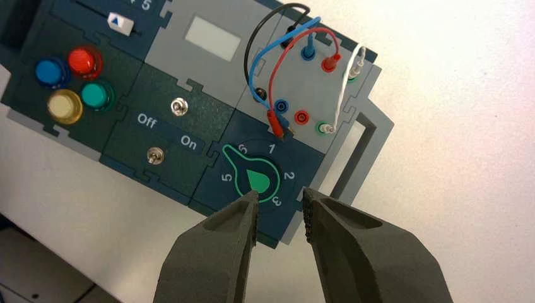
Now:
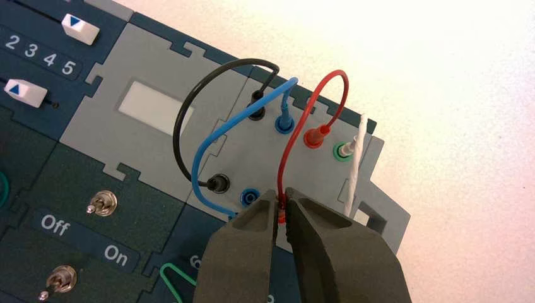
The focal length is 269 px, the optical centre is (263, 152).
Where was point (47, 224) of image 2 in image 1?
[141, 120]
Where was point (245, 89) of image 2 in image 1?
[280, 25]
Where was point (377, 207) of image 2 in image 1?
[371, 117]
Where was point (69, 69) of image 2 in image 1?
[146, 5]
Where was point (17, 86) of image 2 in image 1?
[116, 19]
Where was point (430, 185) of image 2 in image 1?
[419, 111]
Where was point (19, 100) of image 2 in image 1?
[115, 29]
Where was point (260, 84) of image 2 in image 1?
[291, 21]
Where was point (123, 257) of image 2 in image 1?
[193, 143]
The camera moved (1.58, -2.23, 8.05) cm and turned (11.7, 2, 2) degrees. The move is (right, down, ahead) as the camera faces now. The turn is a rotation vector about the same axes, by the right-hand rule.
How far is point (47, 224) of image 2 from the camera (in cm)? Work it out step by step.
Match in image 1: (141, 120)
Lens distortion: small
With the camera's turn undone = (141, 120) rotated by (-11.7, -2, -2) degrees = (130, 180)
Shift in x = 130 − 47 = 83 px
Pixels from centre = 130 − 263 = -133 px
Depth = (focal length × move right − pixels from centre × move ahead) / shift = (269 × 1.58 − (-133) × 8.05) / 83 = (425.02 − (-1070.65)) / 83 = 1495.67 / 83 = 18.0 cm
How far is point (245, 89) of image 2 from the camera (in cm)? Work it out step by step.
Match in image 1: (280, 25)
Lens distortion: small
With the camera's turn undone = (280, 25) rotated by (-11.7, -2, -2) degrees = (266, 87)
Shift in x = 266 − 245 = 21 px
Pixels from centre = 266 − 263 = 3 px
Depth = (focal length × move right − pixels from centre × move ahead) / shift = (269 × 1.58 − 3 × 8.05) / 21 = (425.02 − 24.15) / 21 = 400.87 / 21 = 19.1 cm
